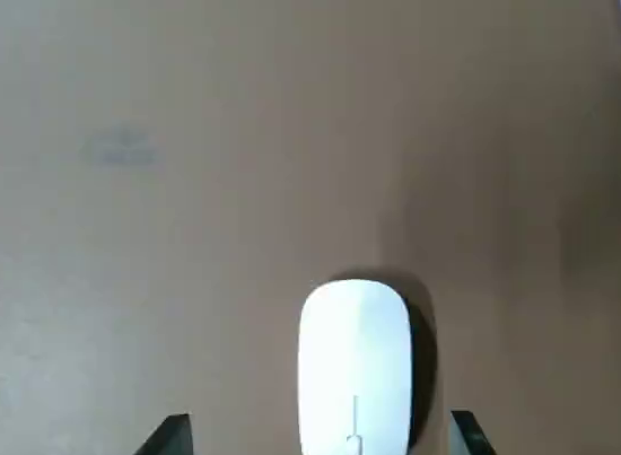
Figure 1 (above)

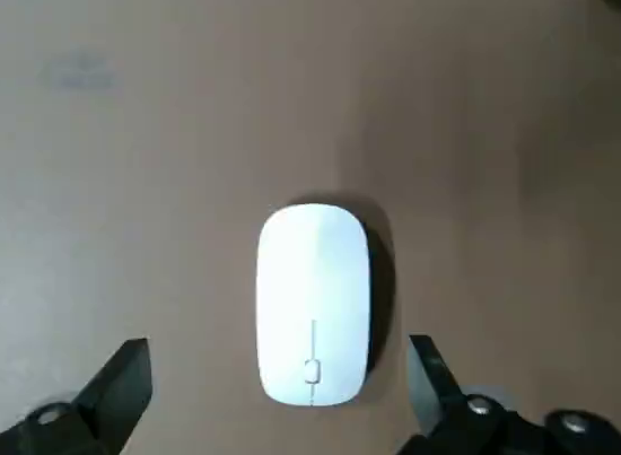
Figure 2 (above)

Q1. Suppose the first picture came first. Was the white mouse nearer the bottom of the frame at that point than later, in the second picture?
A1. Yes.

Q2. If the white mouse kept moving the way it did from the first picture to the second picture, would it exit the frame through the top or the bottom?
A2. The top.

